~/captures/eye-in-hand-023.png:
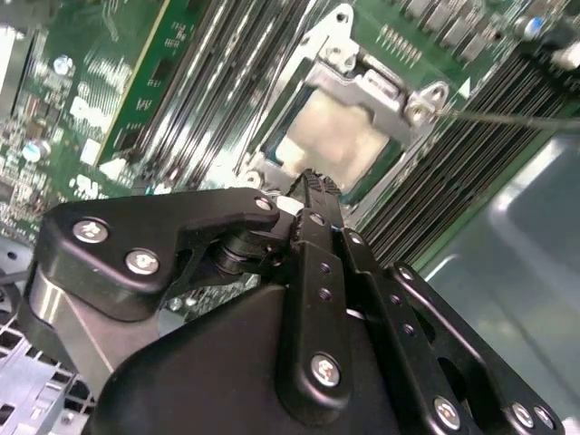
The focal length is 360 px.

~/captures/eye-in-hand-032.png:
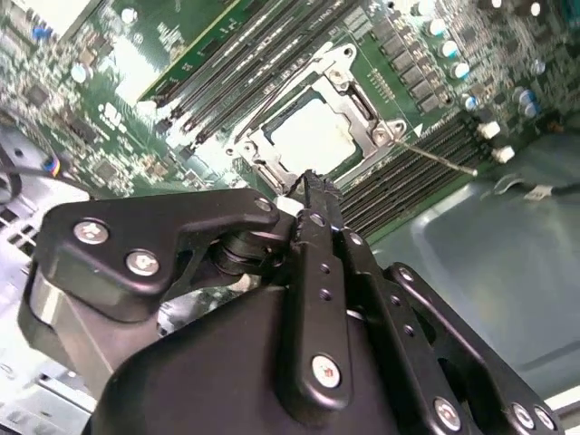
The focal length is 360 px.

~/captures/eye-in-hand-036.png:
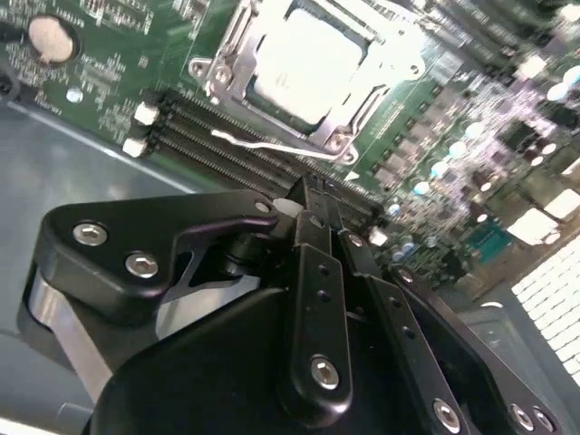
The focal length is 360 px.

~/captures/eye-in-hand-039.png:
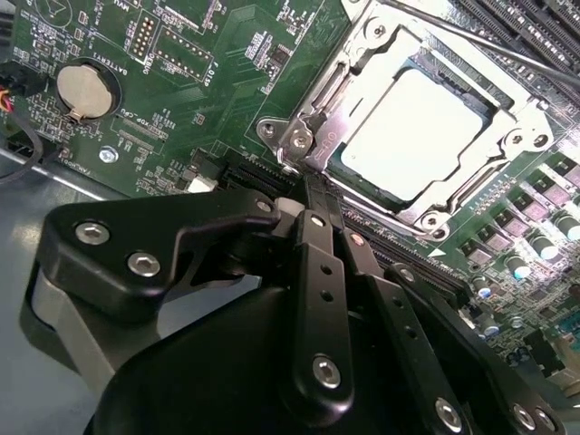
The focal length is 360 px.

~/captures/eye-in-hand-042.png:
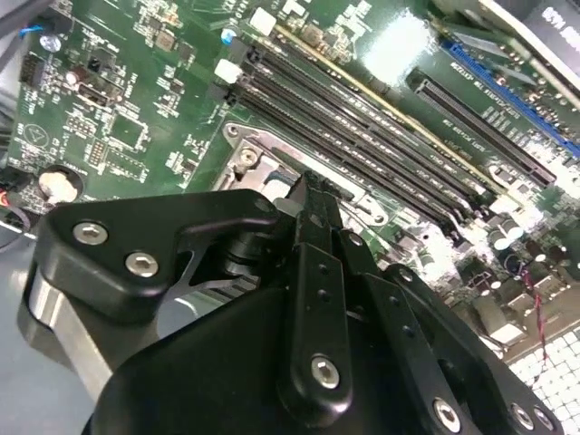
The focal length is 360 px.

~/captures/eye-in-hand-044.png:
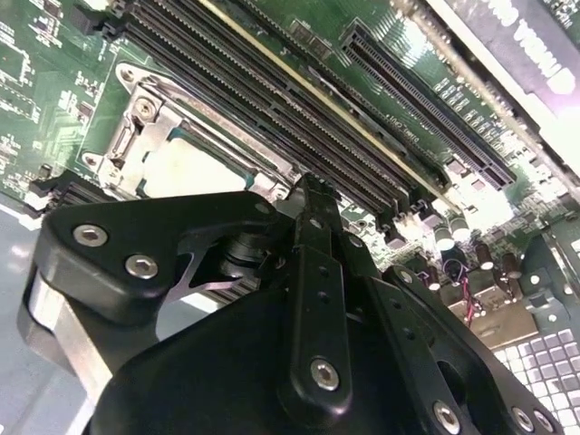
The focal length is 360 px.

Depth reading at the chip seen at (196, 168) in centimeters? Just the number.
16.4

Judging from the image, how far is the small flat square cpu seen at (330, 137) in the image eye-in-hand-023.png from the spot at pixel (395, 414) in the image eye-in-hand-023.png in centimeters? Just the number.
12.4

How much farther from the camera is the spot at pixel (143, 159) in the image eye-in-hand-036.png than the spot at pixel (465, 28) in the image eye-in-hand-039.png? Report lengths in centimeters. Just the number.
8.6

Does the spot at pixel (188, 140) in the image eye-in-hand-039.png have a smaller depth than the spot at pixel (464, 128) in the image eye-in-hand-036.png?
Yes

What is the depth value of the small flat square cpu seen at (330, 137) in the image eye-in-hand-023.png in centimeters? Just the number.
16.8

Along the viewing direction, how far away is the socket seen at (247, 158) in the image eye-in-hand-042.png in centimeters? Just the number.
18.0

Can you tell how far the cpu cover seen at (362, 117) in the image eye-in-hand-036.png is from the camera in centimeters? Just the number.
18.8

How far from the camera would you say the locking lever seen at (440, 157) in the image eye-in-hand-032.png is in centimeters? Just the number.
23.4

